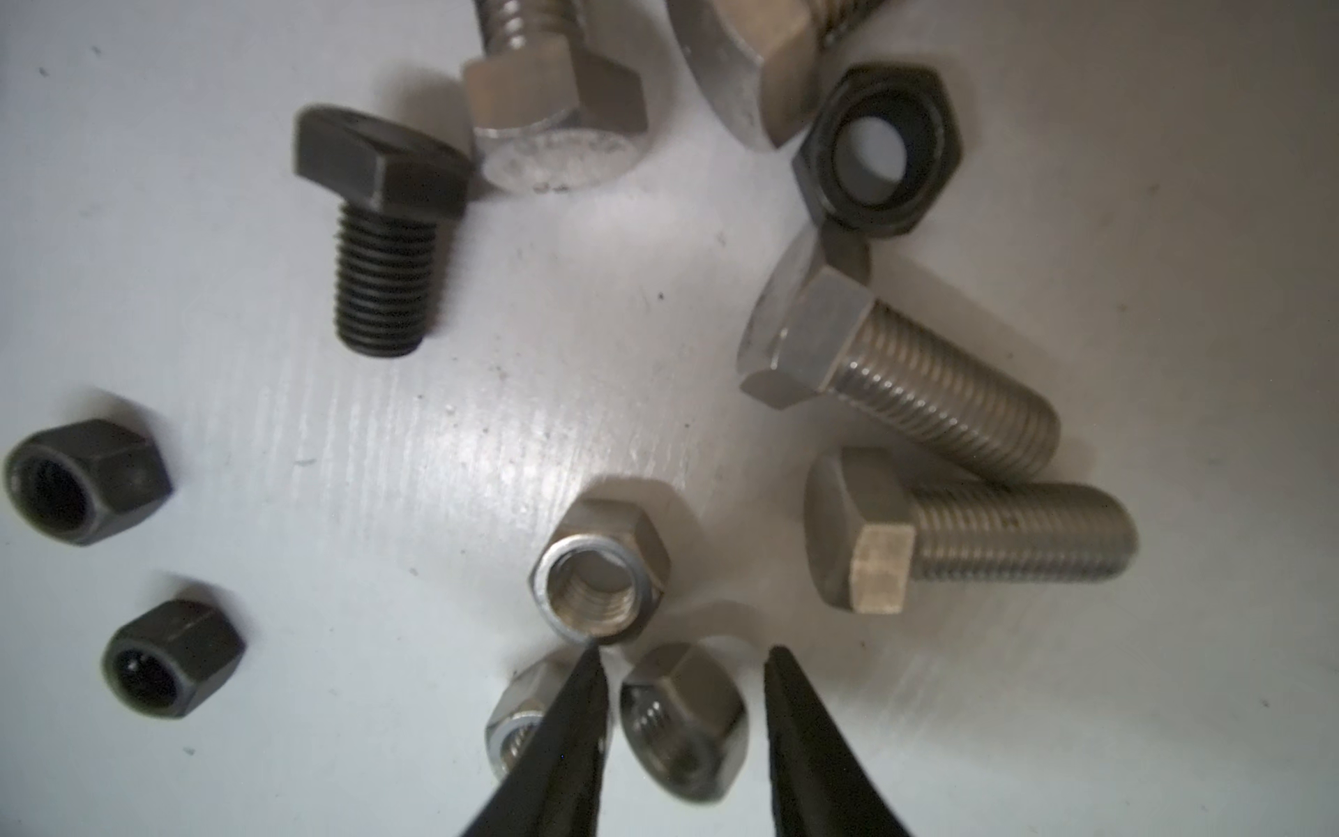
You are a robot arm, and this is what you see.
Where along the depth axis is the silver nut at column 684, row 724, counting from the camera in inches? ~3.6 inches
I'd like the distance from the camera to the black screw. (in inches) ~2.9 inches
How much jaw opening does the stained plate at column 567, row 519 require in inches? No stained plate in this image
